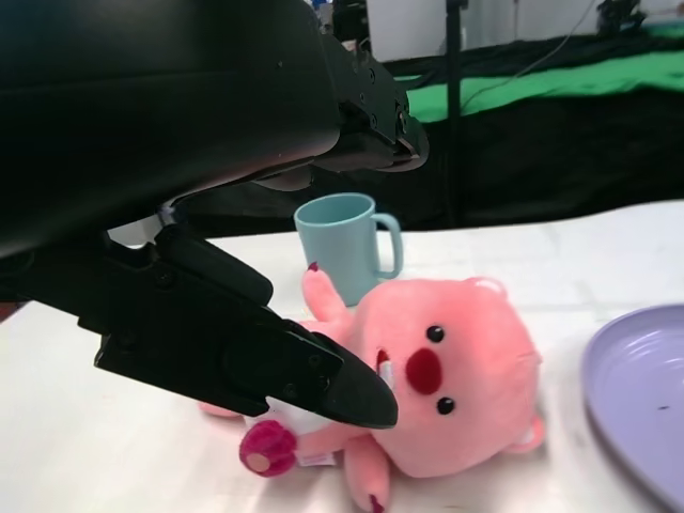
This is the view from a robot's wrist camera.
Input: I'd like to know which is nearer the camera: pixel (438,494) or pixel (568,199).
A) pixel (438,494)
B) pixel (568,199)
Output: A
Input: Distance of pixel (610,461) from the lens?
A) 252 mm
B) 131 mm
Output: A
Input: how much further back is pixel (601,141) compared to pixel (166,454)
A) 441 mm
B) 1675 mm
C) 859 mm
D) 226 mm
Output: A
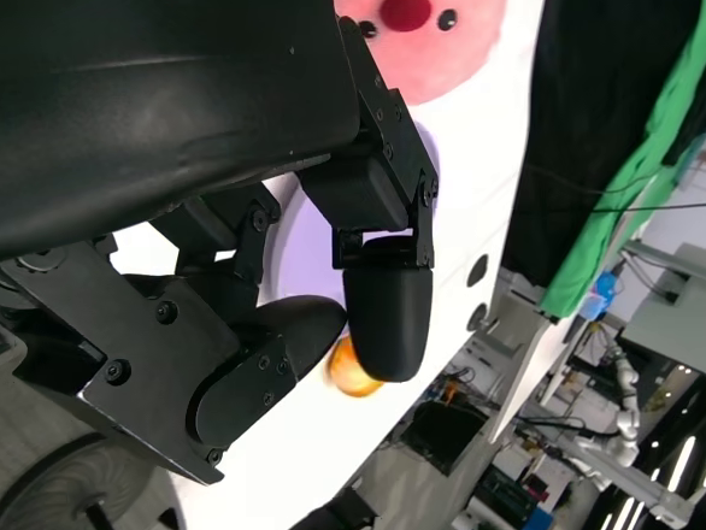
Input: I'd like to know which is nearer the camera: pixel (602,361) or pixel (528,217).
A) pixel (528,217)
B) pixel (602,361)
Output: A
Input: Distance of pixel (666,182) from the lens?
A) 390 mm
B) 840 mm
C) 1233 mm
D) 573 mm
Output: C
Input: how much further back is pixel (598,437) compared to pixel (36,286)
A) 1101 mm
B) 2198 mm
C) 4388 mm
Output: B
